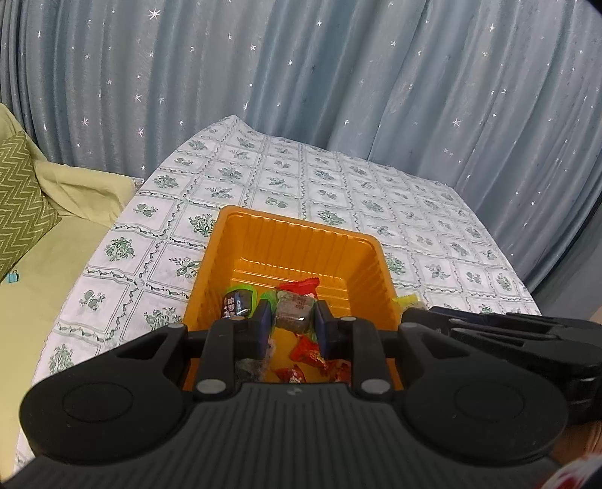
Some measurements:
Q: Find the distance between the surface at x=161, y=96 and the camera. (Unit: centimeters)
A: about 70.9 cm
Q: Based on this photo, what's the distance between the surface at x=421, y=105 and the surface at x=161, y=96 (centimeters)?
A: about 81.0 cm
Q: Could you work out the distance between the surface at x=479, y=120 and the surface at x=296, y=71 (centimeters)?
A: about 60.5 cm
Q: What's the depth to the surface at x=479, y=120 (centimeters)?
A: about 70.9 cm
